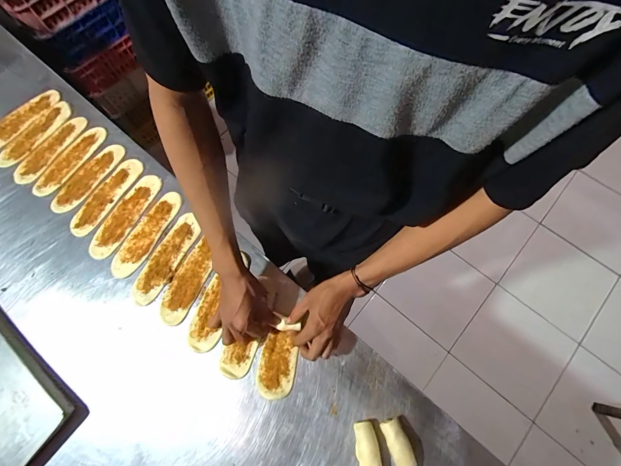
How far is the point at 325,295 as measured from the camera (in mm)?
503

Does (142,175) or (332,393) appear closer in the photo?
(332,393)

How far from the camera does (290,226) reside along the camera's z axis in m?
0.506

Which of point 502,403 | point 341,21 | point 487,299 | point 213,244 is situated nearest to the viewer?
point 341,21

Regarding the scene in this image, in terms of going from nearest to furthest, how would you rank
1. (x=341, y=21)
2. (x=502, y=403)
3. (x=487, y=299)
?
(x=341, y=21) → (x=502, y=403) → (x=487, y=299)

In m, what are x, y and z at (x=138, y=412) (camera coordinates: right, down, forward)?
(-0.309, 0.323, 0.515)

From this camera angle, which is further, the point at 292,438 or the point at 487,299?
the point at 487,299

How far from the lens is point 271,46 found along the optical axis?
0.244m

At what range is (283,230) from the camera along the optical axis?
1.743ft

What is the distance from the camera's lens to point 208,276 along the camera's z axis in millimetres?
602

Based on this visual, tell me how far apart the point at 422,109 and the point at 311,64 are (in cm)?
10.0

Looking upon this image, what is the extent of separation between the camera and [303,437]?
51.0 cm

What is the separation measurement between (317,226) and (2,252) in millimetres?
691

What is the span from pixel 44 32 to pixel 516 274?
2.171 m

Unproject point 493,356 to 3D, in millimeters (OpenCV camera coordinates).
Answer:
(816, 557, 1325)

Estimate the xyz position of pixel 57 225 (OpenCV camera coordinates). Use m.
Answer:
(-0.553, -0.015, 0.638)

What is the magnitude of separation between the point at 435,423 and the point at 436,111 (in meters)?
0.525

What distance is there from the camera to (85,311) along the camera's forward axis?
572 mm

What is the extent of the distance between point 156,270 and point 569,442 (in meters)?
1.703

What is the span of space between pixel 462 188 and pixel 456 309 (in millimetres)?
1211

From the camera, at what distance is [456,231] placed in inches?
15.96

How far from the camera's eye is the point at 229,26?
279 millimetres

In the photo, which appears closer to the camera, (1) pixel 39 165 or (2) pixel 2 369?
(2) pixel 2 369
